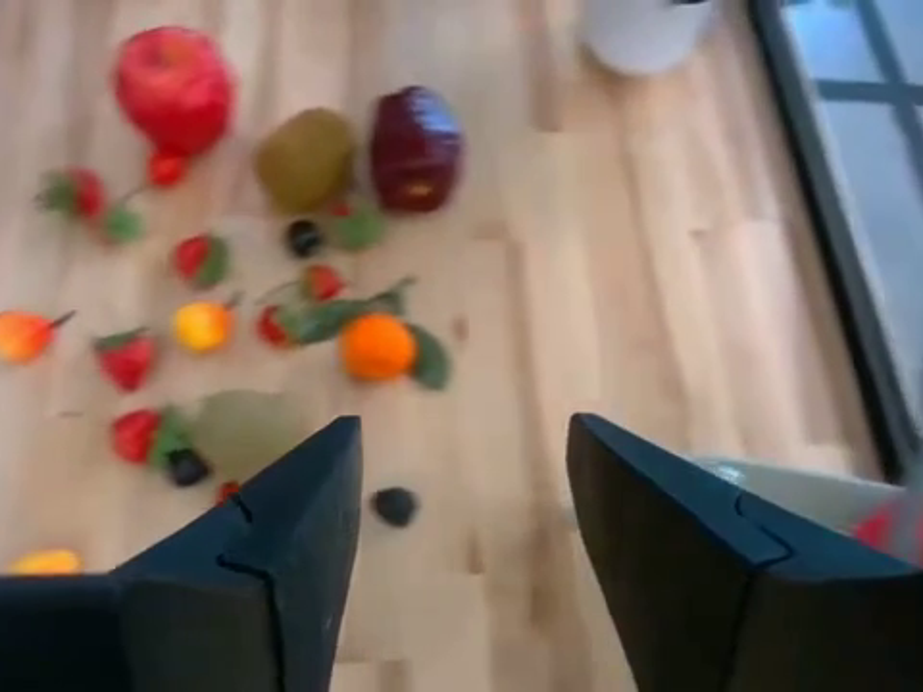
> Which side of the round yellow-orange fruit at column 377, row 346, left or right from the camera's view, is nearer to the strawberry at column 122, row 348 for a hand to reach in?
left
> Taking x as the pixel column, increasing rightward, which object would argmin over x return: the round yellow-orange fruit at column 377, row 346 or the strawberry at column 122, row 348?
the strawberry
